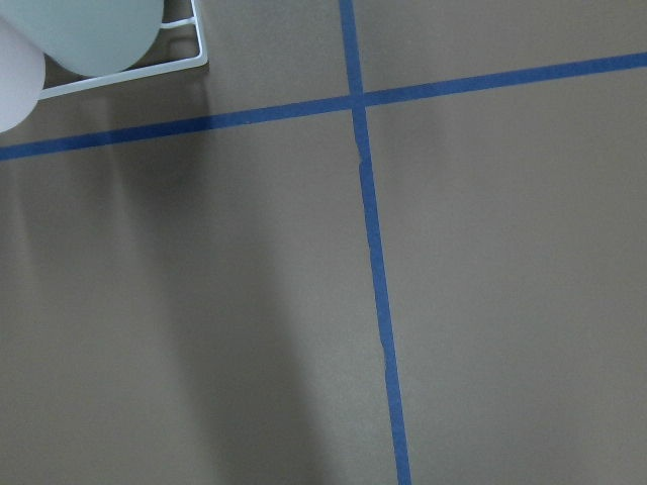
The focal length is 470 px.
**Question:** Estimate depth: the surface at <79, 350>.
Options: 27.7 inches | 105.5 inches | 14.2 inches | 54.1 inches
**Answer:** 14.2 inches

**Question:** Between the surface at <79, 350> and the surface at <468, 442>, what's the distance?
Options: 12.1 inches | 24.6 inches | 50.0 inches | 6.0 inches
**Answer:** 12.1 inches

**Question:** How far into the scene is the surface at <481, 466>, counting from the camera?
Options: 14.1 inches | 20.3 inches | 9.8 inches
**Answer:** 14.1 inches

**Question:** How far is the surface at <399, 108> away from the surface at <406, 158>?
Options: 2.9 inches | 1.4 inches | 2.0 inches | 1.0 inches
**Answer:** 1.4 inches

**Question:** Less than 10 inches from the camera: is that where the surface at <399, 108> is?
Options: Yes | No
**Answer:** No

**Question:** Work out how far the surface at <319, 441> is from the camera's viewpoint.
Options: 7.7 inches | 14.2 inches | 4.1 inches
**Answer:** 14.2 inches

**Question:** What is the distance between the camera and the surface at <406, 158>?
Options: 42.8 inches | 24.0 inches | 13.4 inches
**Answer:** 13.4 inches

